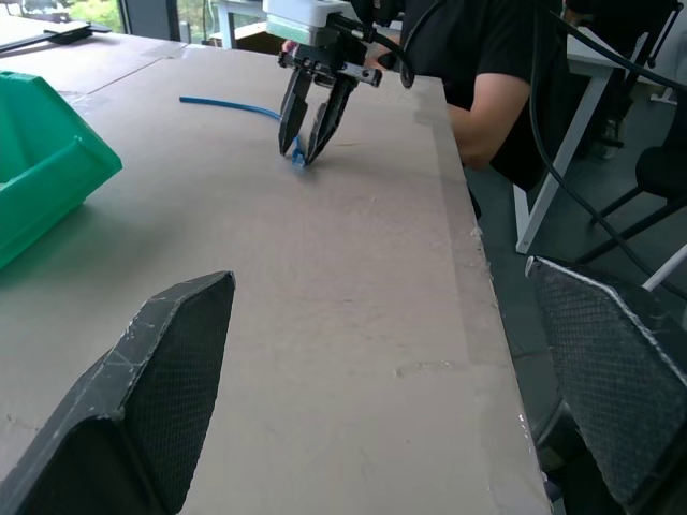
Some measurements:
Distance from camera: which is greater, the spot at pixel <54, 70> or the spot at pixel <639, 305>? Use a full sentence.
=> Out of the spot at pixel <54, 70> and the spot at pixel <639, 305>, the one further from the camera is the spot at pixel <54, 70>.
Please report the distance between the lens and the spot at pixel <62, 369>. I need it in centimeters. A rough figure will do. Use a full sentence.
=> The range from the camera to the spot at pixel <62, 369> is 18 centimeters.
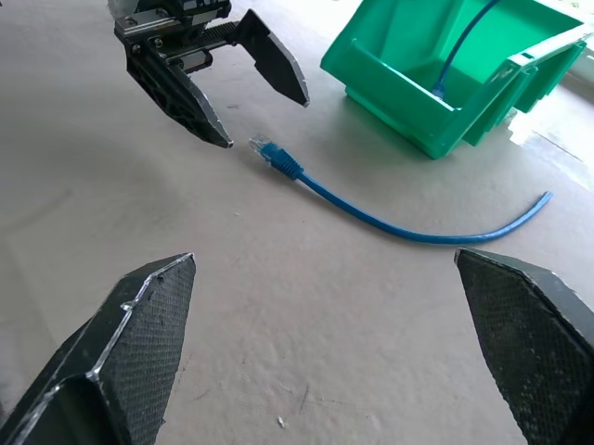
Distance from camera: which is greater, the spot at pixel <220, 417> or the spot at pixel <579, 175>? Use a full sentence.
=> Out of the spot at pixel <220, 417> and the spot at pixel <579, 175>, the one further from the camera is the spot at pixel <579, 175>.
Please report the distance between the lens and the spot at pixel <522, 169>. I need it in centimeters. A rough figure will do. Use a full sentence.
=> The range from the camera to the spot at pixel <522, 169> is 28 centimeters.
